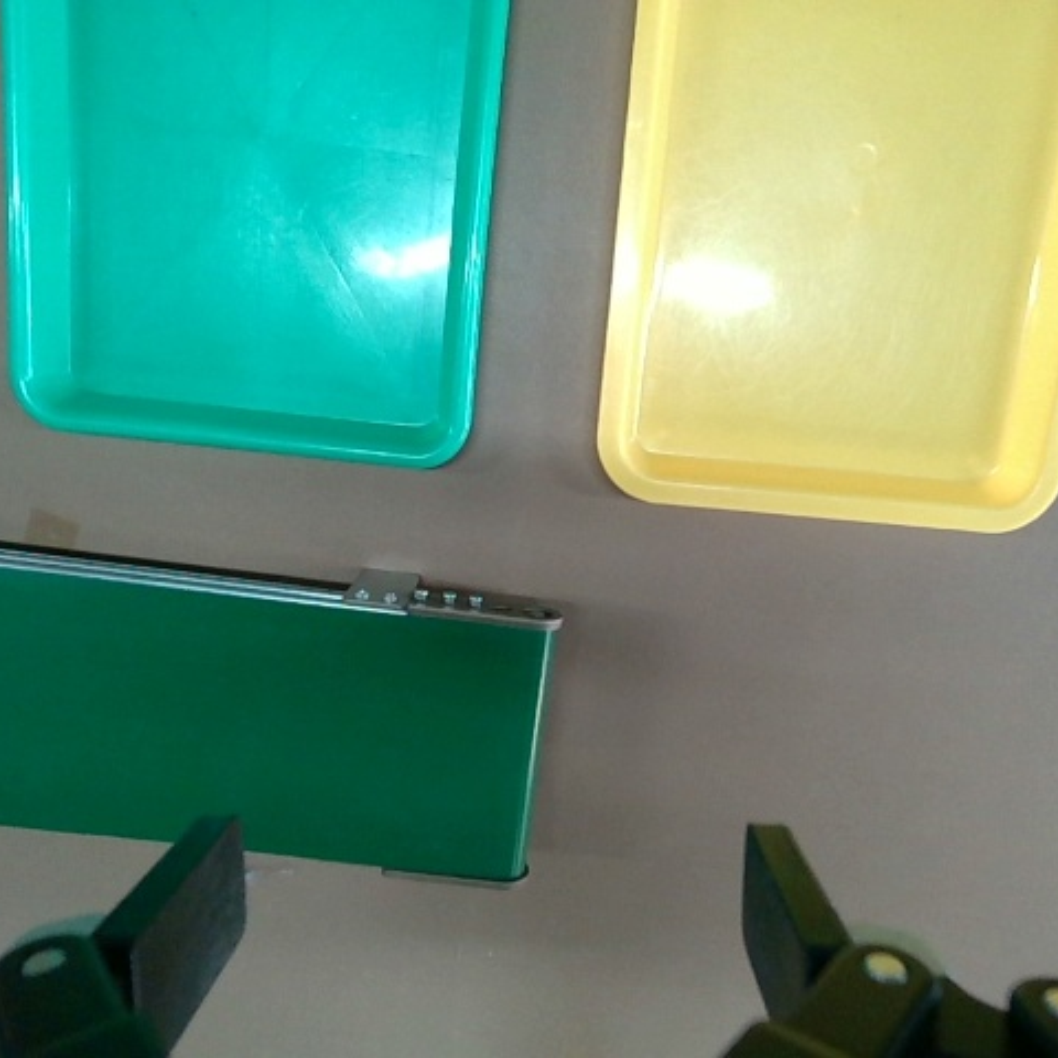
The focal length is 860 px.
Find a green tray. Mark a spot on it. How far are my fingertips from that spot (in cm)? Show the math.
Where the fingertips would meet: at (502, 843), depth ~ 16.4 cm
Green tray: at (247, 186), depth ~ 46.5 cm
Forward = object depth - fingertip depth = 46.5 - 16.4 = 30.1 cm
Right of the fingertips ~ -16.0 cm
Down from the fingertips ~ -25.0 cm
Total distance = sqrt(forward**2 + right**2 + down**2) = sqrt(30.1**2 + (-16.0)**2 + (-25.0)**2) = 42.3 cm
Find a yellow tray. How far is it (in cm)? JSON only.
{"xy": [873, 188], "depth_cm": 46.7}
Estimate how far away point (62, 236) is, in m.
0.467
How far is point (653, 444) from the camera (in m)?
0.496
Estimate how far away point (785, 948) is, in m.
0.120
